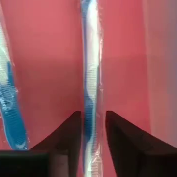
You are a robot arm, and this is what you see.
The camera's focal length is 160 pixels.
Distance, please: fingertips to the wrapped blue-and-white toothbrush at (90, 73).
Something like 3.0 centimetres.
